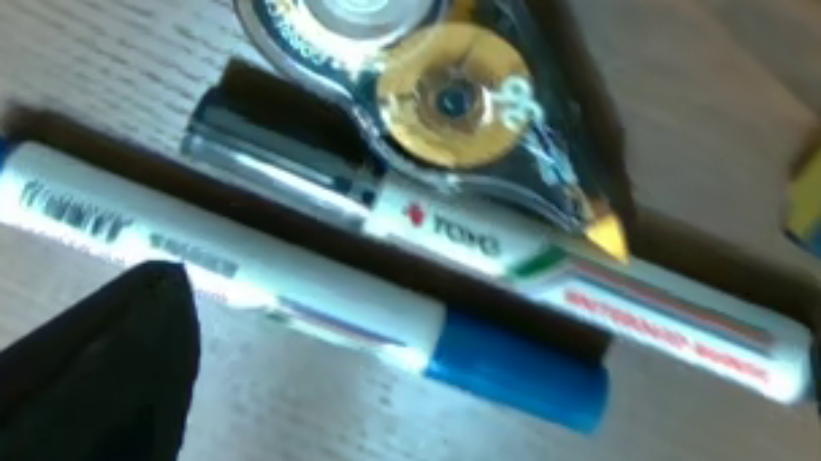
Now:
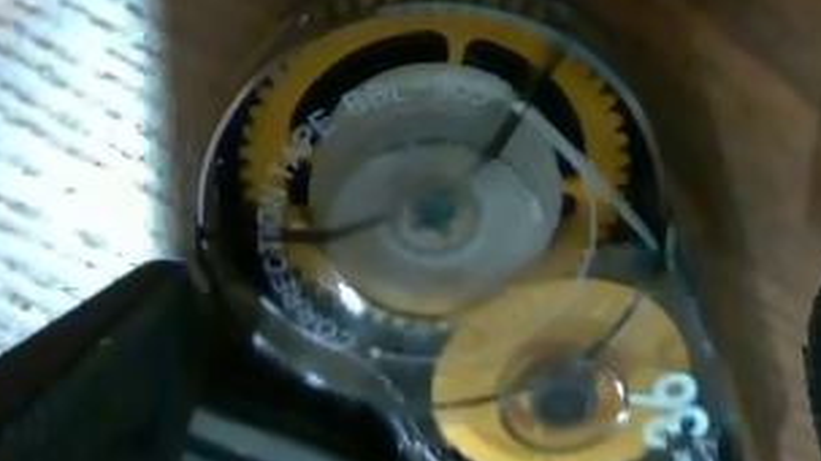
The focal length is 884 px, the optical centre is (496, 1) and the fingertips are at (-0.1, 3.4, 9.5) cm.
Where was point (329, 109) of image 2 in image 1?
out of view
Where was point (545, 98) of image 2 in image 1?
out of view
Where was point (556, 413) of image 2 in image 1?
[448, 108]
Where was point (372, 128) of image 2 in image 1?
out of view
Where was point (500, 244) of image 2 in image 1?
out of view
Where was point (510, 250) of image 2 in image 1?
[409, 4]
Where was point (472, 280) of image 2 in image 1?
[389, 22]
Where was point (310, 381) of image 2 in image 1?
[309, 101]
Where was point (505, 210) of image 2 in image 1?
out of view
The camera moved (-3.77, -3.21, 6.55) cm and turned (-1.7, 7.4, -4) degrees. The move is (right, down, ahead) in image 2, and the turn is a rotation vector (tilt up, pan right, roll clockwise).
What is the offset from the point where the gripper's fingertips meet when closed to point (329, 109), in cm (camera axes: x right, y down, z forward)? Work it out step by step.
Match in image 1: out of view, so can't triangulate
Depth by eye ≈ 8.7 cm
Right of the camera = (x - centre x) × depth / focal length = (329 - 496) × 8.7 / 884 = -1.6 cm
Down from the camera = (y - centre y) × depth / focal length = (109 - 1) × 8.7 / 884 = 1.1 cm
Offset = (right, down, depth) - fingertips = (-1.6, 1.1, 8.7) - (-0.1, 3.4, 9.5) = (-1.5, -2.3, -0.8) cm
Between the fingers? no
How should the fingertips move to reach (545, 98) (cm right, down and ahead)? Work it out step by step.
Match in image 1: out of view, so can't triangulate
Depth by eye ≈ 8.7 cm
Right of the camera = (x - centre x) × depth / focal length = (545 - 496) × 8.7 / 884 = 0.5 cm
Down from the camera = (y - centre y) × depth / focal length = (98 - 1) × 8.7 / 884 = 1.0 cm
Offset = (right, down, depth) - fingertips = (0.5, 1.0, 8.7) - (-0.1, 3.4, 9.5) = (0.6, -2.4, -0.8) cm
Between the fingers? no
